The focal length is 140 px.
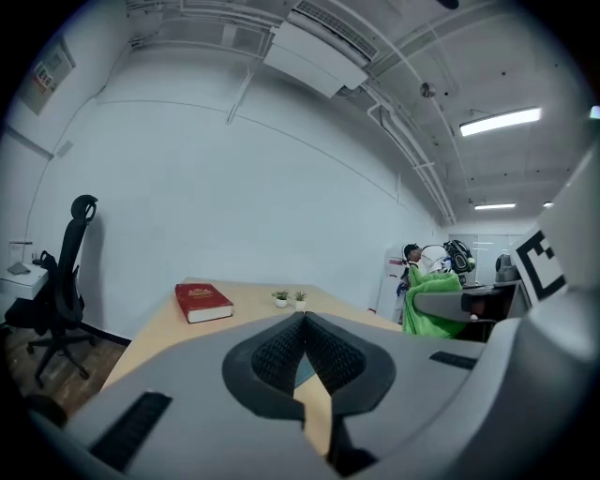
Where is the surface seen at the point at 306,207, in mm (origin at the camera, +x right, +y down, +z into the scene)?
(23, -328, 1354)

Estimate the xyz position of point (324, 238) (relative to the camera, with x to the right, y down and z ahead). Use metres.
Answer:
(0.218, -0.027, 1.449)

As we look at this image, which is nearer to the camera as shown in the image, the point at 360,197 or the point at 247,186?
the point at 247,186

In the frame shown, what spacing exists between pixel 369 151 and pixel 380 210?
972mm

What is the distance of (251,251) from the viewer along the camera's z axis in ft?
3.603

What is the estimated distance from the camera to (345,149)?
5.425ft

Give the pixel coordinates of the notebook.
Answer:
[300,369]

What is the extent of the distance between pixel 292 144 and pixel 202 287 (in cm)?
146.2

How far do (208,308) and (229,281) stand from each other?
551 millimetres

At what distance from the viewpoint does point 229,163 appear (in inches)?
40.03

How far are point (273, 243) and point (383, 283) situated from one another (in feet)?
5.888

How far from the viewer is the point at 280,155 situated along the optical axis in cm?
123.3

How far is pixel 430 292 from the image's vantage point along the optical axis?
132 mm

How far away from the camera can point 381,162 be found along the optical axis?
2.056 meters

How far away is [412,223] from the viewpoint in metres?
2.552

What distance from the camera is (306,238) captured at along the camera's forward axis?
133.9 centimetres

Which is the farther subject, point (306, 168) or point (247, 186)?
point (306, 168)

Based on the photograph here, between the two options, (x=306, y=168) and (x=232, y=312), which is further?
(x=306, y=168)
